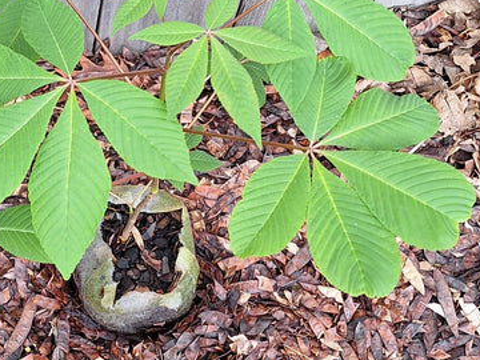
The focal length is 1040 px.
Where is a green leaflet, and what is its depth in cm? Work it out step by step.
Position in the image: (68, 188)
Edges: (63, 276), (74, 94)
Size in pixels = sqrt((74 - 63)^2 + (276 - 94)^2) = 182 px
Actual size: about 12.6 cm
Depth = focal length * actual size / size in pixels = 1040 * 12.6 / 182 = 72.0 cm
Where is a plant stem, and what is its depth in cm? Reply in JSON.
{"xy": [86, 23], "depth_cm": 77.7}
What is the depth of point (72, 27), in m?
0.760
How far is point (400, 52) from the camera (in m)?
0.766
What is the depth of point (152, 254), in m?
1.017
